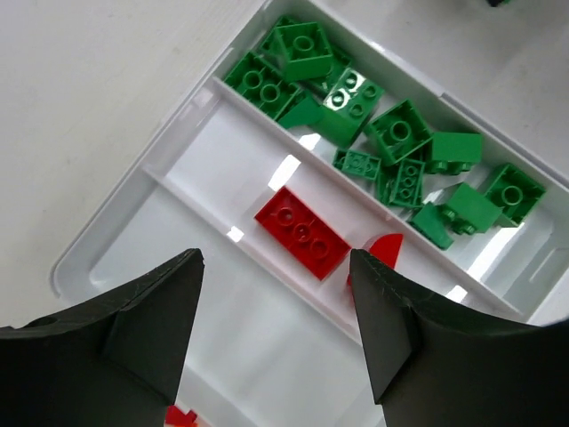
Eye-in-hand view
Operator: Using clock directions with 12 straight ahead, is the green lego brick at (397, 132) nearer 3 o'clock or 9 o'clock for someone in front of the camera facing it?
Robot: 9 o'clock
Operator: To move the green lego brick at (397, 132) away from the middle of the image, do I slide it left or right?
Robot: Right
